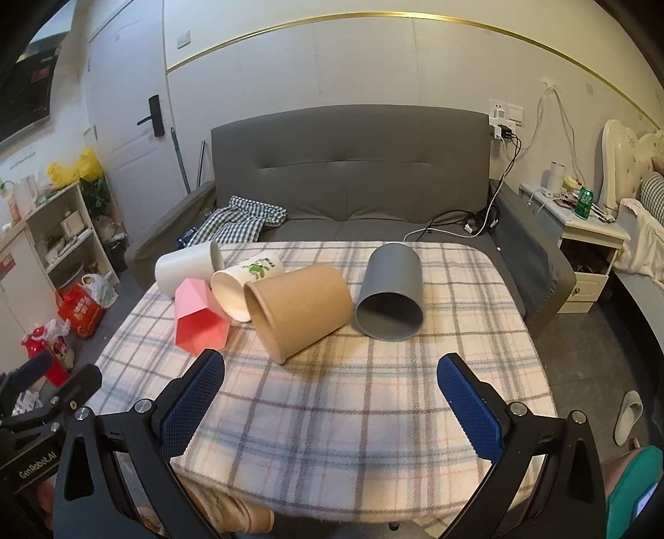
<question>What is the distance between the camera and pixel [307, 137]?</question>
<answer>0.861 m</answer>
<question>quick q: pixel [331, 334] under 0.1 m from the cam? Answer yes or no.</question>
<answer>no</answer>
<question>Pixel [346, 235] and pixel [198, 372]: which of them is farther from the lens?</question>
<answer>pixel [346, 235]</answer>
